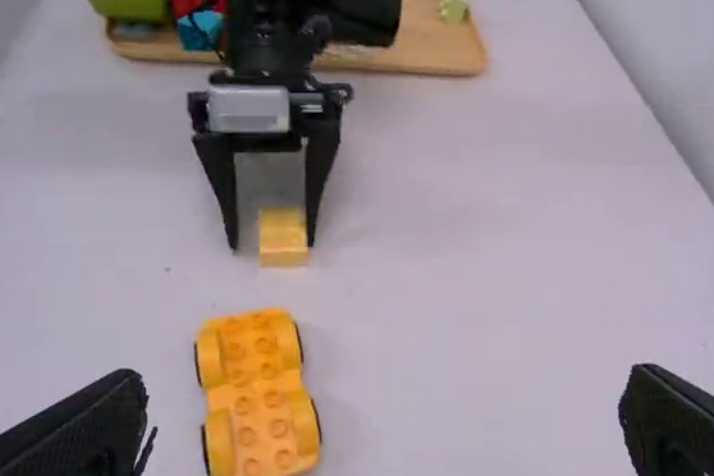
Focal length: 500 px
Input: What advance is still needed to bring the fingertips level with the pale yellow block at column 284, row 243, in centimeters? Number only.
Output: 22.8
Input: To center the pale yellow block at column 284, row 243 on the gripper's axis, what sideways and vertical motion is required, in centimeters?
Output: 7.0 left, 9.6 down
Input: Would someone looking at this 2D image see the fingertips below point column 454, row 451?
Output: no
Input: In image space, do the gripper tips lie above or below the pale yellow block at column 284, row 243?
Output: below
